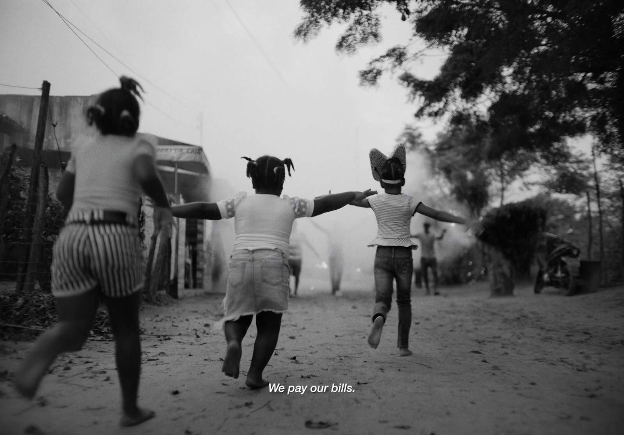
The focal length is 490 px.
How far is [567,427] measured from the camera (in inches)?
104

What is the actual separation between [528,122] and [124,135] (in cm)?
675

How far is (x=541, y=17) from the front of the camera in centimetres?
599

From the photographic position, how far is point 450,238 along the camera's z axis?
19859mm

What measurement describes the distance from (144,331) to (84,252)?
13.8ft

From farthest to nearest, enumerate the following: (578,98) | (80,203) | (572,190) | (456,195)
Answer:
(456,195)
(572,190)
(578,98)
(80,203)

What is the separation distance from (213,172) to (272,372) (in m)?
12.8

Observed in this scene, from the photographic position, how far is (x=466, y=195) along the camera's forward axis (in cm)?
1984

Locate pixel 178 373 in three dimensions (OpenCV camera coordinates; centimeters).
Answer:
(-111, 129, 404)

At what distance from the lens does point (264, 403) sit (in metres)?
3.15

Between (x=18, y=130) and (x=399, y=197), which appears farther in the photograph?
(x=18, y=130)

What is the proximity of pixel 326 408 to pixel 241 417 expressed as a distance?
1.79 ft

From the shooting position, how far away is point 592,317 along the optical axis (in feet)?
25.2

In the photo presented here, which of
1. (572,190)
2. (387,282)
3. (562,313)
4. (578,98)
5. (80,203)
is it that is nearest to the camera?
(80,203)

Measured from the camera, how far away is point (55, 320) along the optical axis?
5.70m

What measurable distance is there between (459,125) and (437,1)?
2441 mm

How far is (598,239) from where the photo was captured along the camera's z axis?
16.9m

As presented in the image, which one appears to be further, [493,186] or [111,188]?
[493,186]

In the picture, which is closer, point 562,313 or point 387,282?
point 387,282

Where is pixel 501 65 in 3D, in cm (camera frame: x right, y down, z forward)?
(270, -216, 693)

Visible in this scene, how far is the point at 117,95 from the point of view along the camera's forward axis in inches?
105

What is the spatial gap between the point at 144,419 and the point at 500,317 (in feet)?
23.3

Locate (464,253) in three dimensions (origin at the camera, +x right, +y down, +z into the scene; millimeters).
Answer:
(6115, 1429, 19547)
